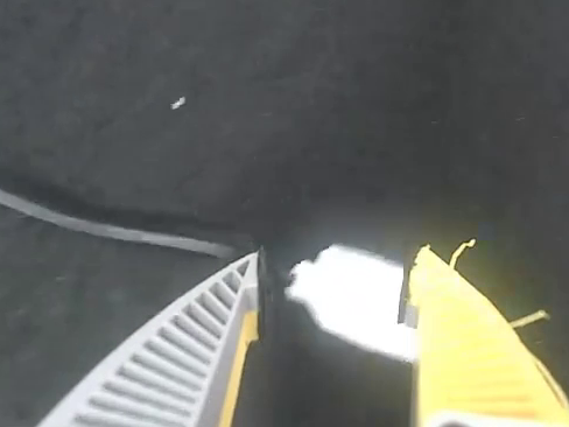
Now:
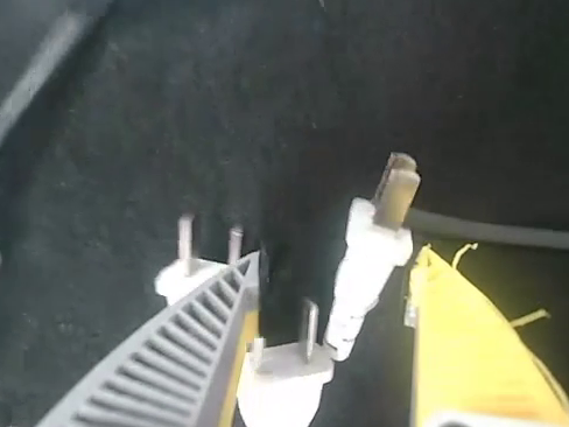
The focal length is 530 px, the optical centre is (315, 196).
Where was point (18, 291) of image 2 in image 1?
out of view
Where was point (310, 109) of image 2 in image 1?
out of view
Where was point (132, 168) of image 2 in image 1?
out of view
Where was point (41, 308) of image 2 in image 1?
out of view
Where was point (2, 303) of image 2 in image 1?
out of view
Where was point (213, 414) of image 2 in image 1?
on the gripper
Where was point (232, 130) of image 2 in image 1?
out of view
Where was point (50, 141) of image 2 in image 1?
out of view
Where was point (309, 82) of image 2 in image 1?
out of view
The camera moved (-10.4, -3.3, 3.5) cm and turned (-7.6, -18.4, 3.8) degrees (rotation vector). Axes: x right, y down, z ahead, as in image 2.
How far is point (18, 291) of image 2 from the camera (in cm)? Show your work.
Same point in image 1: out of view, so can't triangulate
Estimated depth ≈ 14.2 cm
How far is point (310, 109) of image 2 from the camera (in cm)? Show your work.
Same point in image 1: out of view, so can't triangulate
Estimated depth ≈ 13.3 cm
